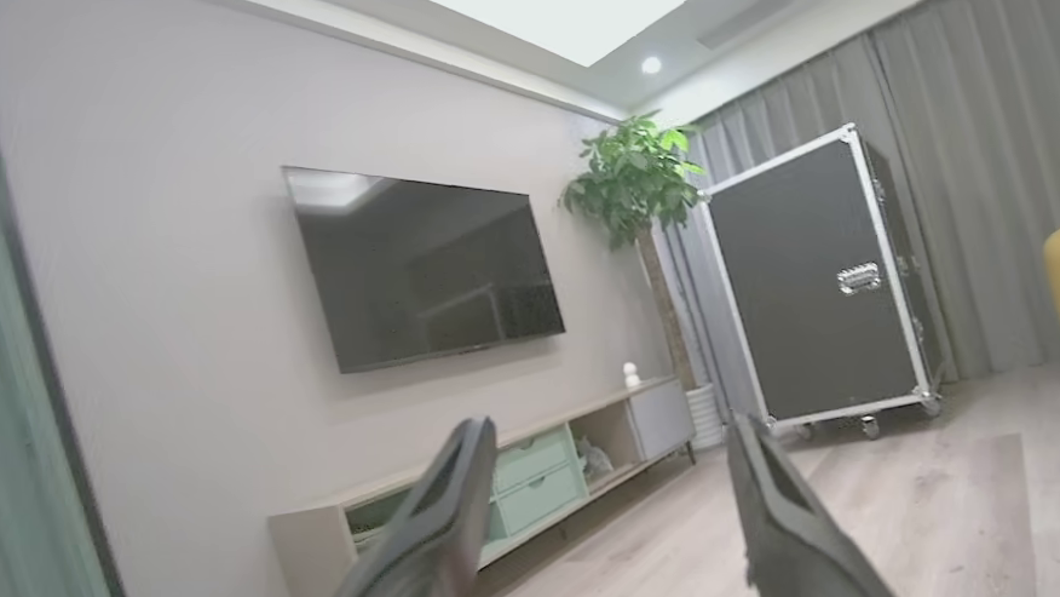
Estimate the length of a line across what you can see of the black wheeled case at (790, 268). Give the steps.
Real size: about 119.2 cm
Edge pixels: (756, 165), (840, 419)
Apparent size = sqrt((840 - 756)^2 + (419 - 165)^2) = 268 px
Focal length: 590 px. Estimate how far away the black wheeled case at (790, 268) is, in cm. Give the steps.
Distance = focal length * real size / apparent size = 590 * 119.2 / 268 = 262.4 cm
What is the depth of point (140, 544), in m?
1.534
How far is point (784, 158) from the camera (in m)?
2.539
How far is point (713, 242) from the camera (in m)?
2.792
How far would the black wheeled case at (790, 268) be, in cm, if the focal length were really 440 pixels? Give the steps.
Distance = focal length * real size / apparent size = 440 * 119.2 / 268 = 195.7 cm
